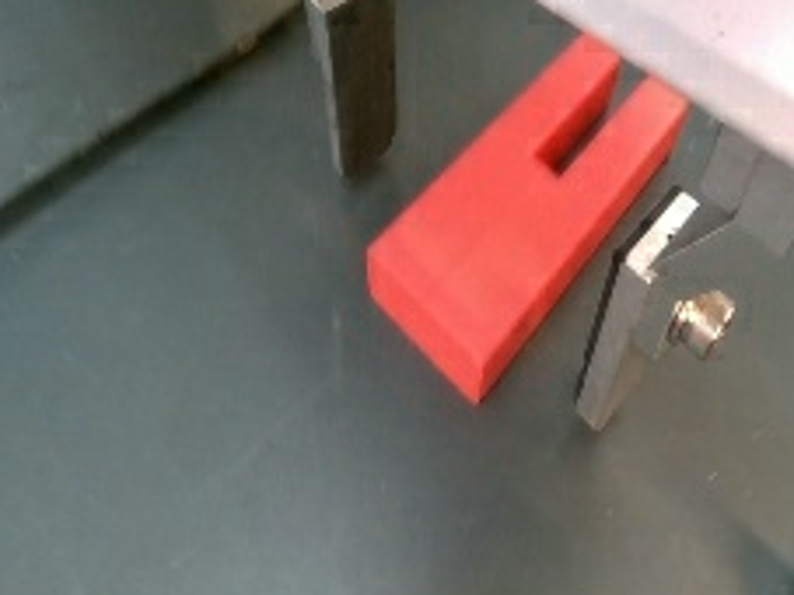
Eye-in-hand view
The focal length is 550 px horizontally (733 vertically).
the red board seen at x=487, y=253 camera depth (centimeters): 14
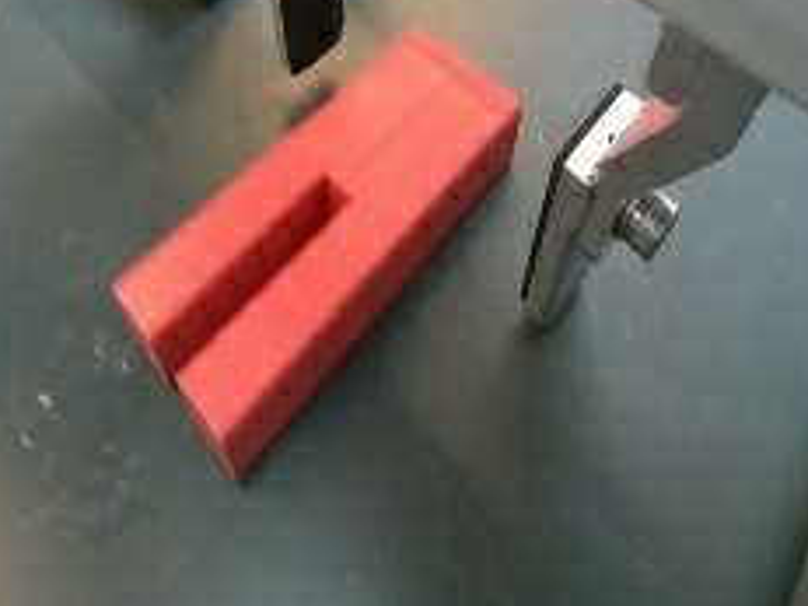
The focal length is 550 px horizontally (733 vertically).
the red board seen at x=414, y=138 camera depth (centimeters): 14
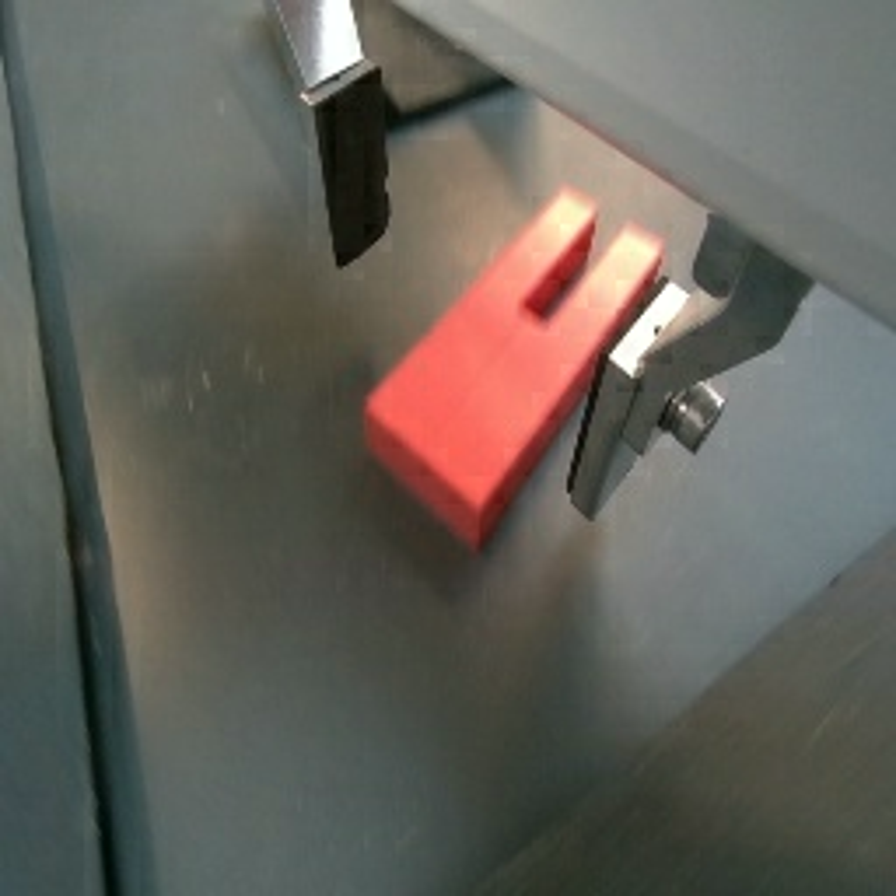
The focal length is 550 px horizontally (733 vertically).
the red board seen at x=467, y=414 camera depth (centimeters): 15
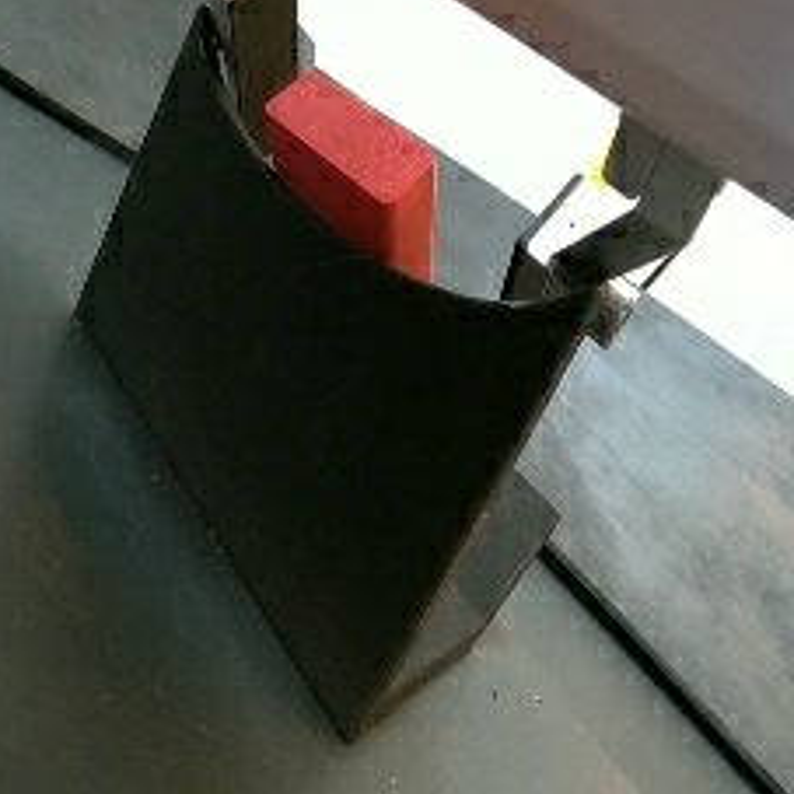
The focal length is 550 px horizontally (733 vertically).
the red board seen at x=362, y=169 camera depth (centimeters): 11
